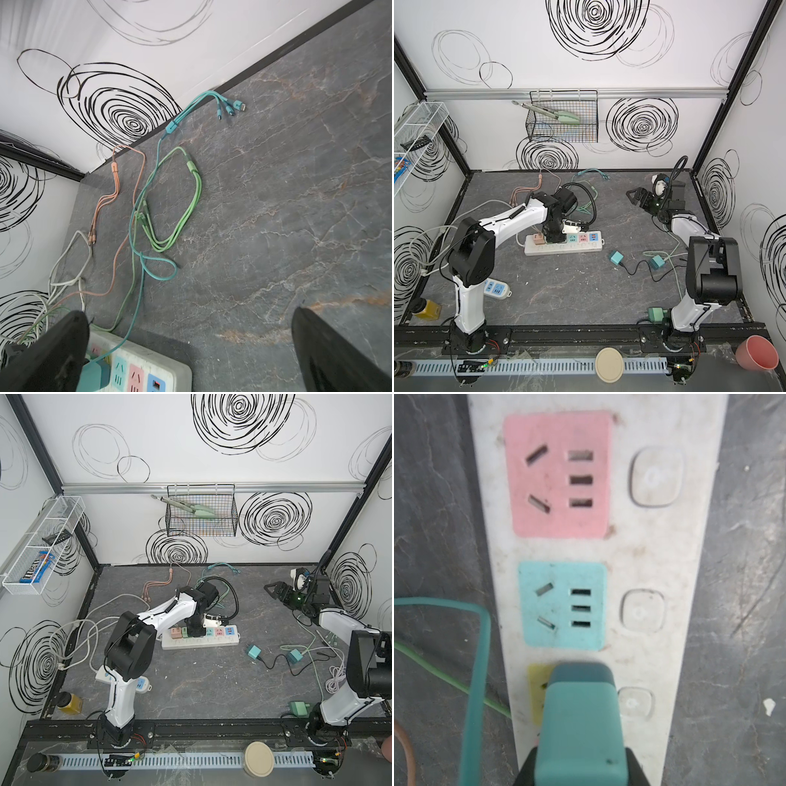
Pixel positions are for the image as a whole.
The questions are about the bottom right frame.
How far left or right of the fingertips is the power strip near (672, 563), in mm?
right: 33 mm
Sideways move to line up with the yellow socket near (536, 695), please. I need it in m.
left: 0.020 m
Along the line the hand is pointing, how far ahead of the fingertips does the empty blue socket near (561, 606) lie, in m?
approx. 0.028 m
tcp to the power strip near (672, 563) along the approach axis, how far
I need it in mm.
approx. 24 mm
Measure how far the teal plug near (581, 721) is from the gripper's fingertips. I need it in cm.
approx. 2.6 cm
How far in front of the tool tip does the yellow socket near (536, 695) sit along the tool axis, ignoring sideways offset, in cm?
approx. 2.8 cm
